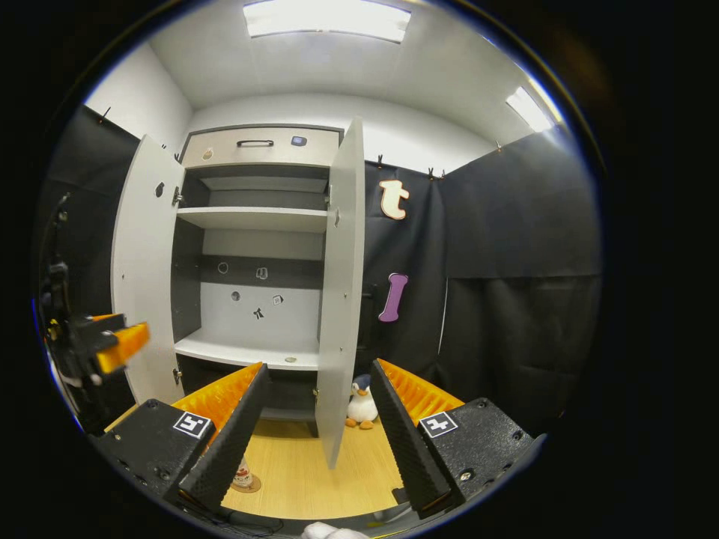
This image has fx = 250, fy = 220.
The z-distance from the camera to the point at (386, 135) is 5.1 feet.
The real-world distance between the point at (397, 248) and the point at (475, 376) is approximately 3.0 feet.
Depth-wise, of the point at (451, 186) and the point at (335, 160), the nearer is the point at (335, 160).
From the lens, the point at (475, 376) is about 3.6 feet away.
